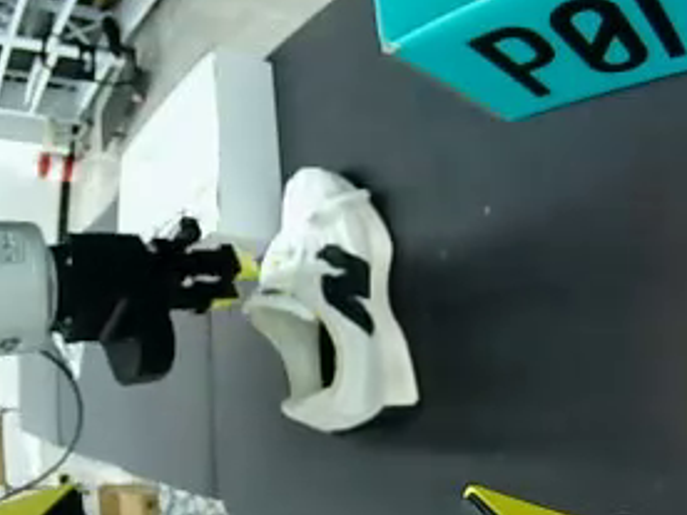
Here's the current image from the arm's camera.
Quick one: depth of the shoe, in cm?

50.2

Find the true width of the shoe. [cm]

14.0

